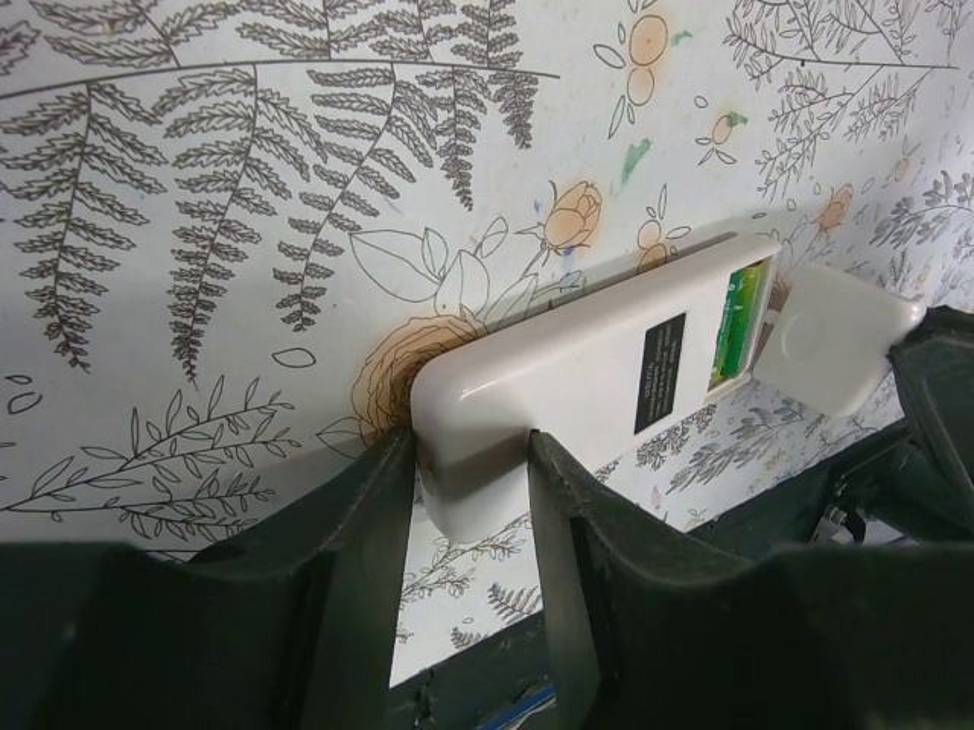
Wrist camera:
1. Would the gripper still be short of the green battery at x=746, y=303 after advancing 10 cm in the direction it points?
A) Yes
B) No
B) No
2. Should the end effector go left or right so it's aligned with the green battery at x=746, y=303?
A) left
B) right
B) right
